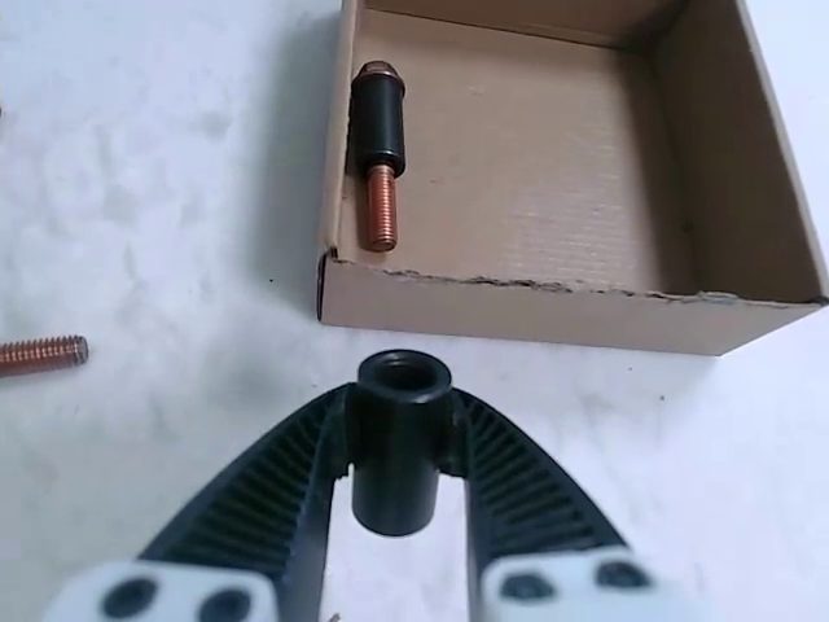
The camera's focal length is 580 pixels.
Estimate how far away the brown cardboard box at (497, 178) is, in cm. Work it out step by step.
Physical size ≈ 15.1 cm
Edge pixels: (325, 178), (798, 178)
Apparent size = 798 - 325 = 473 px
Depth = focal length × physical size / apparent size = 580 × 15.1 / 473 = 18.5 cm
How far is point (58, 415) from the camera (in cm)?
17.3
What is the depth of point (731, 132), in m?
0.218
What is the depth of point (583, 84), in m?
0.257
